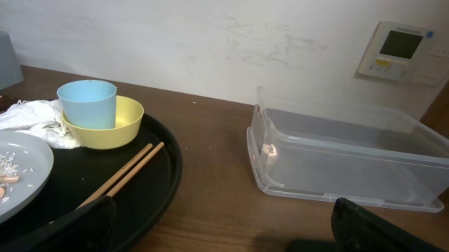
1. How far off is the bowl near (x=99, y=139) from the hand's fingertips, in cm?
The gap is 30.4 centimeters.
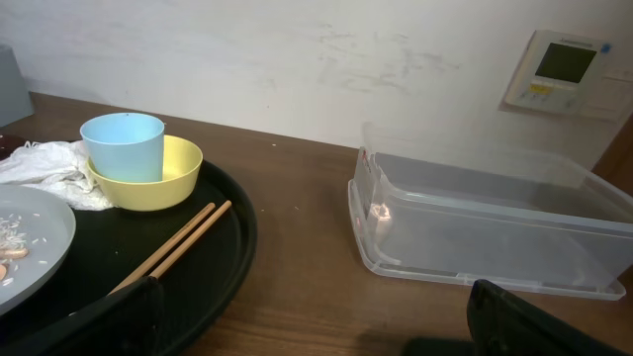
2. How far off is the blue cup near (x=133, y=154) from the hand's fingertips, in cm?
The gap is 29.3 centimeters.
